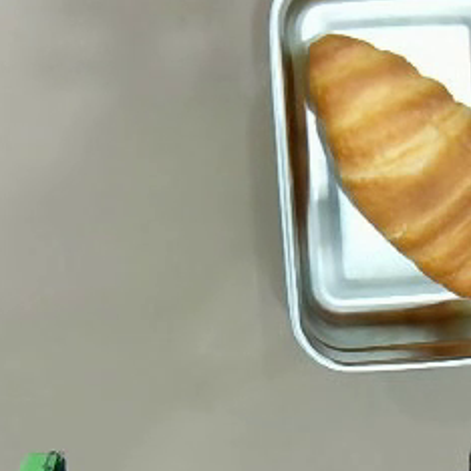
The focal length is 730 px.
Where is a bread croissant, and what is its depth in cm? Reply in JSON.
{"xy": [409, 149], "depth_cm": 30.8}
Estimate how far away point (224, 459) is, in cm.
40.9
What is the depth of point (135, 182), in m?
0.37
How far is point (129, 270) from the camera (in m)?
0.38
